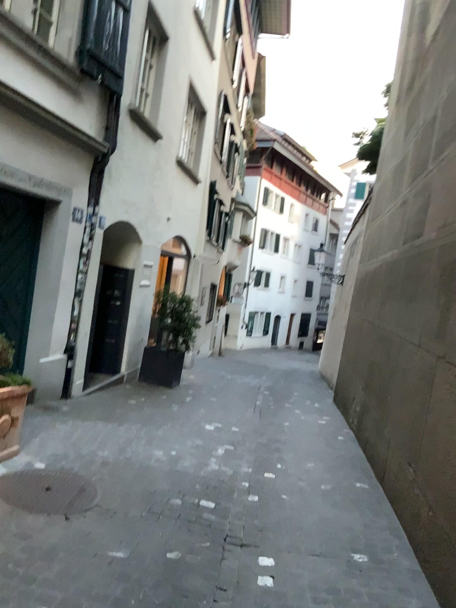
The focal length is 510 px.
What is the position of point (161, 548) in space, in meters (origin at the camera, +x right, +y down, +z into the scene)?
(-0.37, 1.43, 2.89)

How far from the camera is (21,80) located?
4.33 metres

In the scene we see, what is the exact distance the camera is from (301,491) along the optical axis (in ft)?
13.7

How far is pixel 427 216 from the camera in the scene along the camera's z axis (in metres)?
4.69

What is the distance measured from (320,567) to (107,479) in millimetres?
1659

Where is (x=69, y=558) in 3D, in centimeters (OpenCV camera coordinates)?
(-81, 134, 261)

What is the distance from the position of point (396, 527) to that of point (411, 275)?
2301mm

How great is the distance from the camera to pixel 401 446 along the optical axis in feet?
13.4

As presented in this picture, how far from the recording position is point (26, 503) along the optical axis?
3.14m

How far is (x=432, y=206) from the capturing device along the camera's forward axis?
4.57m

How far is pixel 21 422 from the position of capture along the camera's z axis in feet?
15.6

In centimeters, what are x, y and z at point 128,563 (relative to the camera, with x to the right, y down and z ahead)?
(-52, 139, 267)

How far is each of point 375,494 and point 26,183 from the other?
4184 mm

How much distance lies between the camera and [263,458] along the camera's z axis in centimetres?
497

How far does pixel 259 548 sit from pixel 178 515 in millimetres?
595

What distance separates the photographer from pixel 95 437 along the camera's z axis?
472cm
